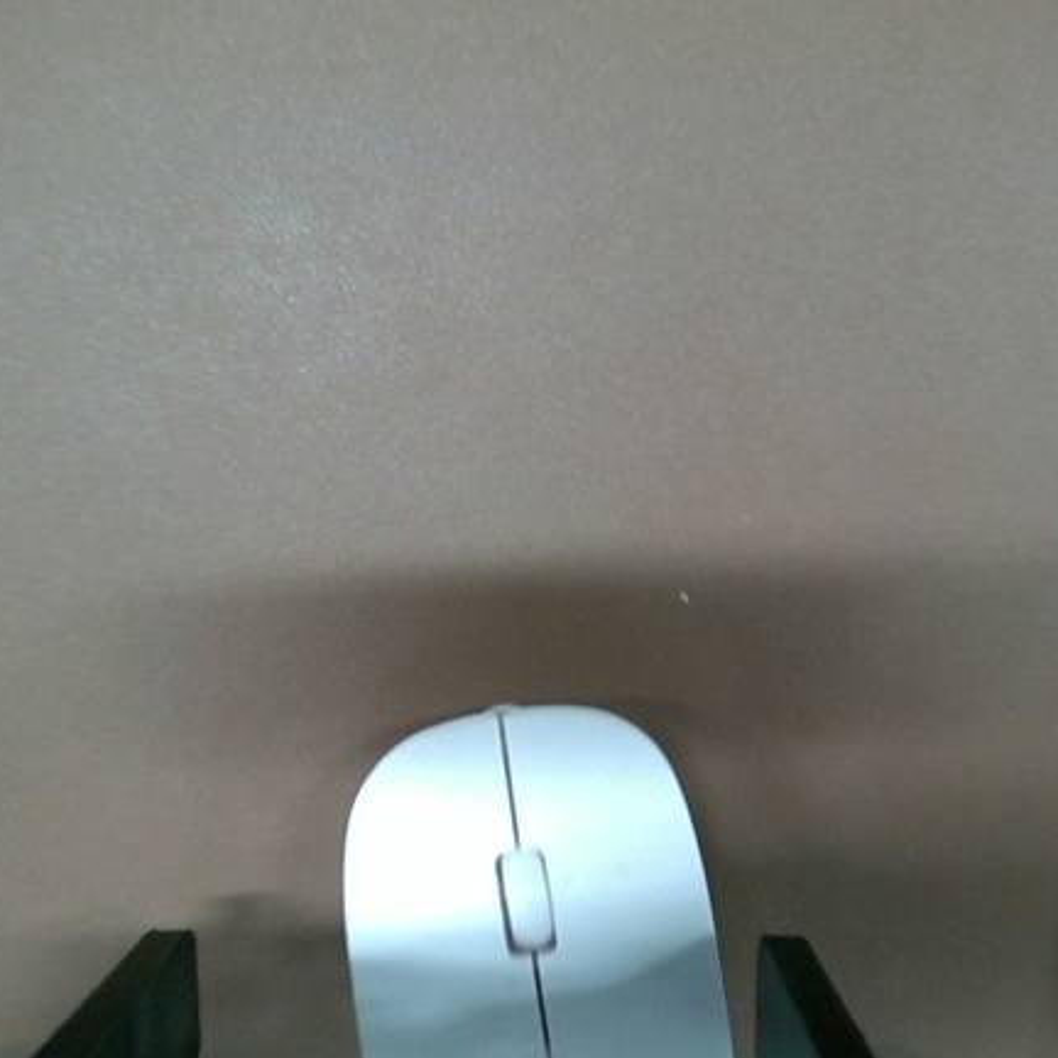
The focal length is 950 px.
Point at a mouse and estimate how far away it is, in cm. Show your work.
Pixel: (540, 993)
Opposite edges: (350, 975), (714, 926)
Size in pixels = √((714 - 350)² + (975 - 926)²) = 367 px
Physical size ≈ 5.9 cm
Depth = focal length × physical size / size in pixels = 950 × 5.9 / 367 = 15.3 cm
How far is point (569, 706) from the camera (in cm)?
16.1
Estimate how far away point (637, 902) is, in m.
0.152
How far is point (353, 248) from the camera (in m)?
0.146
